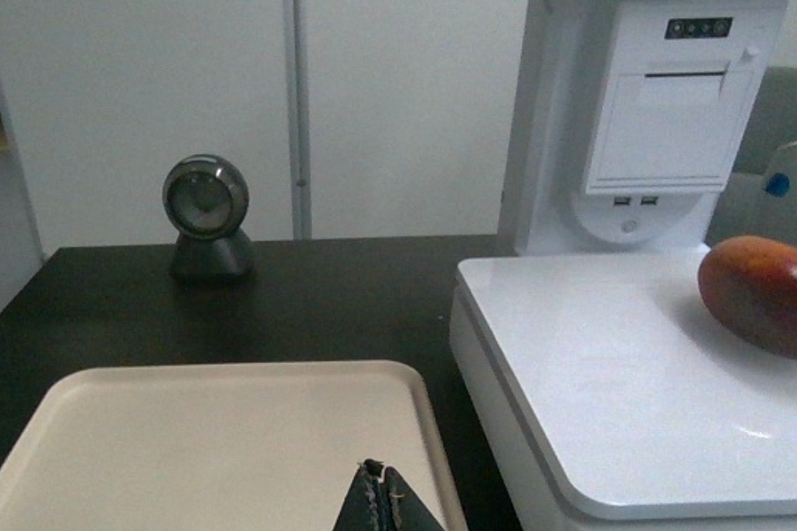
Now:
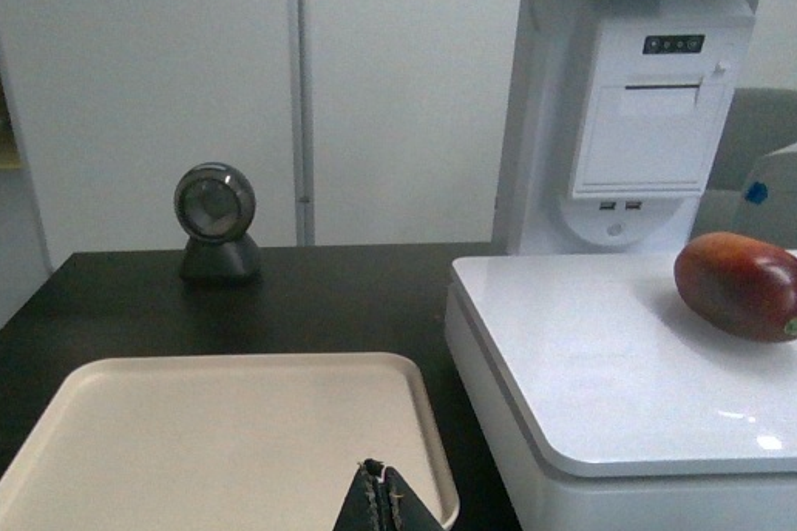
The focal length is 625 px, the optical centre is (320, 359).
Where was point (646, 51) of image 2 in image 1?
[668, 36]
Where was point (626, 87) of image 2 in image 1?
[646, 75]
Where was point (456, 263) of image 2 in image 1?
[461, 265]
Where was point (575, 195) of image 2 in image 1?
[589, 191]
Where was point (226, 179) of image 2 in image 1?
[217, 173]
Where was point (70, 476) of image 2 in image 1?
[51, 503]
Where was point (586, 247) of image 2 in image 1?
[598, 245]
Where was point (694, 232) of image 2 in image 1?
[712, 229]
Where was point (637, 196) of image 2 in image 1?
[654, 192]
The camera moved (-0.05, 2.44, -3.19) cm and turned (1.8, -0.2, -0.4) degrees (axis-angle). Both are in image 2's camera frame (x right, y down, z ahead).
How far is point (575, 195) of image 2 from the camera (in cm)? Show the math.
Match in image 1: (589, 191)
Lens distortion: small
Corrected for the turn = (589, 191) rotated by (-1.8, 0.2, 0.4) degrees = (591, 214)
Parallax in y = 214 - 195 = 19 px
Pixels from centre = 214 - 359 = -145 px
Depth = (focal length × move down - pixels from centre × move ahead) / parallax = (625 × 2.44 - (-145) × (-3.19)) / 19 = (1525 - 462.55) / 19 = 1062.45 / 19 = 55.9 cm
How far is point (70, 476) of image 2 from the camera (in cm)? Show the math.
Match in image 1: (51, 503)
Lens distortion: small
Corrected for the turn = (51, 503) rotated by (-1.8, 0.2, 0.4) degrees = (50, 522)
Parallax in y = 522 - 476 = 46 px
Pixels from centre = 522 - 359 = 163 px
Depth = (focal length × move down - pixels from centre × move ahead) / parallax = (625 × 2.44 - 163 × (-3.19)) / 46 = (1525 - (-519.97)) / 46 = 2044.97 / 46 = 44.5 cm
